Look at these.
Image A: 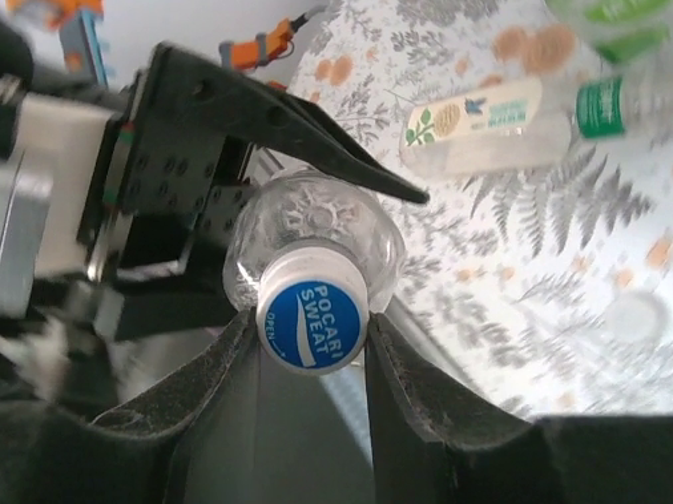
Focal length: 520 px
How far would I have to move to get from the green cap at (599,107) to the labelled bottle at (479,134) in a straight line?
~82 millimetres

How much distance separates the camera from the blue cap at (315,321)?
~132 millimetres

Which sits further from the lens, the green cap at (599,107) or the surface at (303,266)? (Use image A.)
the green cap at (599,107)

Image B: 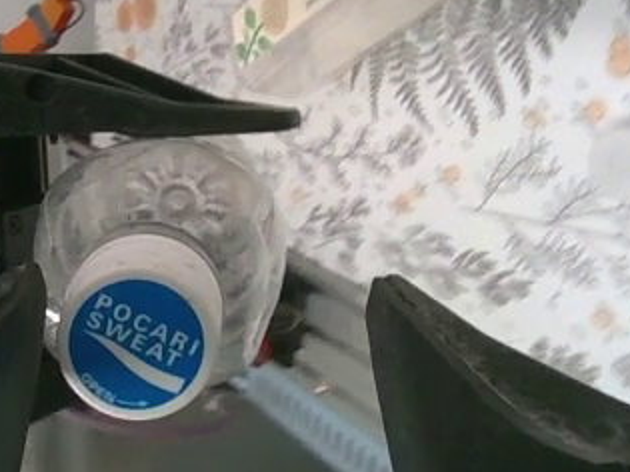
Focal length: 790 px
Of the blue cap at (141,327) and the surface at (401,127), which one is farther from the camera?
the surface at (401,127)

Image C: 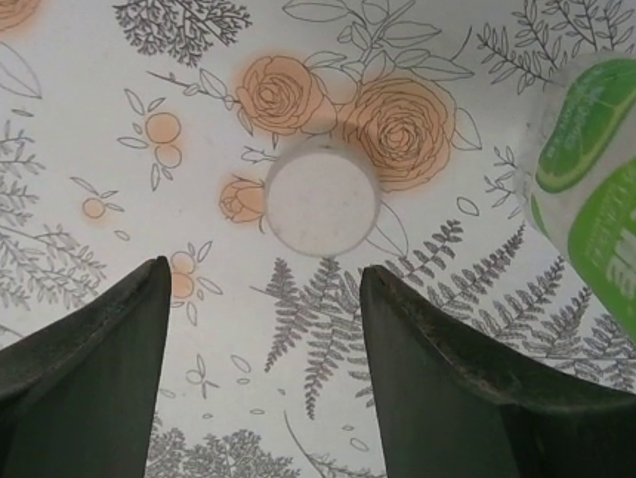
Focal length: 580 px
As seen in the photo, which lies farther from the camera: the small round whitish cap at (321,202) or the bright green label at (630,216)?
the small round whitish cap

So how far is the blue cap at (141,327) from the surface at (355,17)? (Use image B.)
~309 millimetres

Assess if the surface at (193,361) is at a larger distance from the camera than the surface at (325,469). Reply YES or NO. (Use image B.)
NO

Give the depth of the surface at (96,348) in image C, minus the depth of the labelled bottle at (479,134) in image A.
-310 millimetres

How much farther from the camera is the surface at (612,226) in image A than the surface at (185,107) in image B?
150 millimetres

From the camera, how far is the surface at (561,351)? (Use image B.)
~407 millimetres

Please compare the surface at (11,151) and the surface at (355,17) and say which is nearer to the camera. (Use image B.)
the surface at (11,151)

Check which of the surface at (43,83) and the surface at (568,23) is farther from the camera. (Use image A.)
the surface at (568,23)

